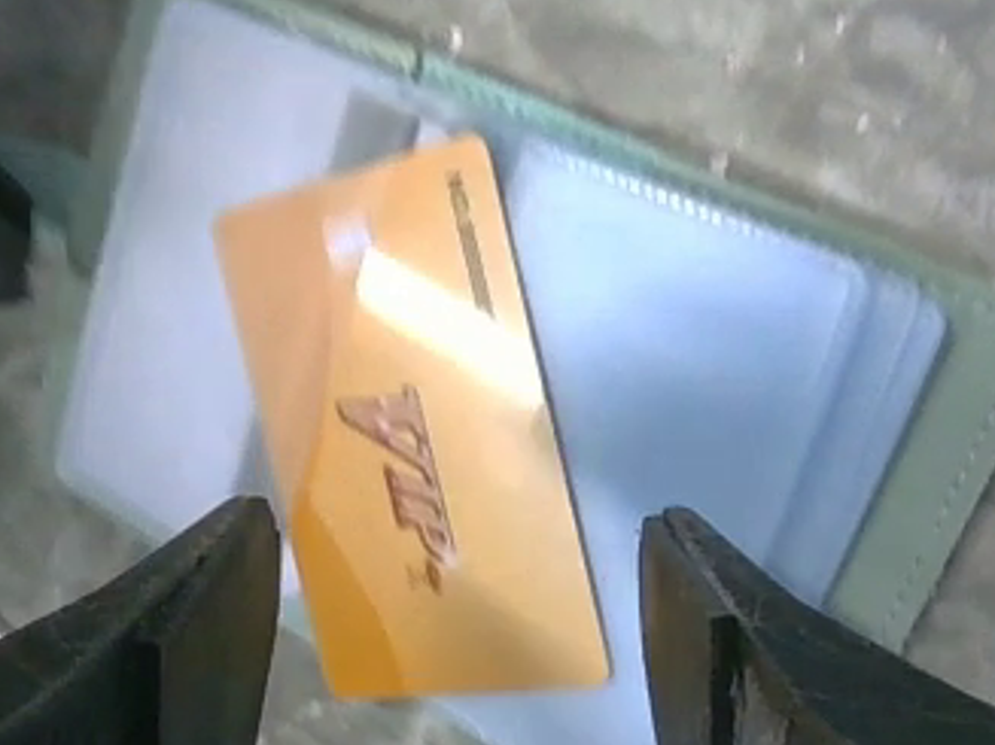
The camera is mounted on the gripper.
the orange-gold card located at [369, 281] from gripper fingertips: 0.06 meters.
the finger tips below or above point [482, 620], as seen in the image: Above.
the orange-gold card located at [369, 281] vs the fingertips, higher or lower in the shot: Higher.
